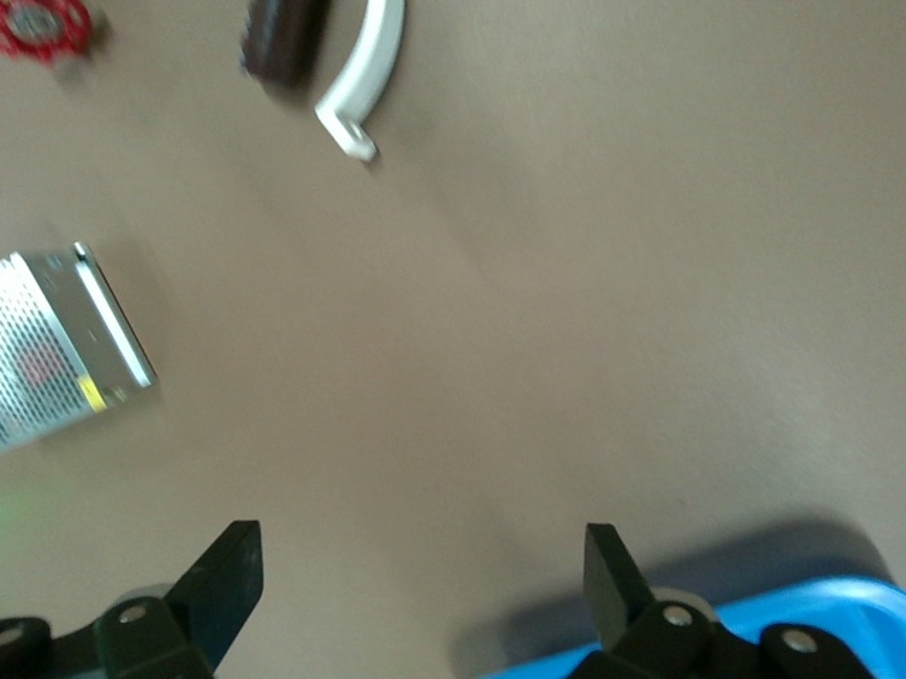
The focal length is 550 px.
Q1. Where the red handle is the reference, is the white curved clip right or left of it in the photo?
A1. Right

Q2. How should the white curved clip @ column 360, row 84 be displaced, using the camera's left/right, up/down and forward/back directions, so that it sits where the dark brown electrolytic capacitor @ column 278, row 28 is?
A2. 3.9 centimetres left, 2.6 centimetres up, 0.2 centimetres back

